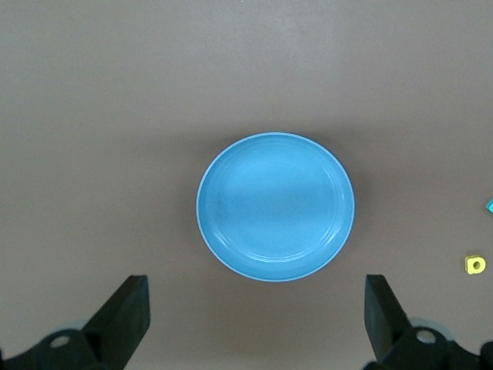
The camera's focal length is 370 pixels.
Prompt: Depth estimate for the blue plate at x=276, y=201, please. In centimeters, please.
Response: 48.5 cm from the camera.

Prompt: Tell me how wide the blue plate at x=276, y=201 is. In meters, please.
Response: It's about 0.197 m across.

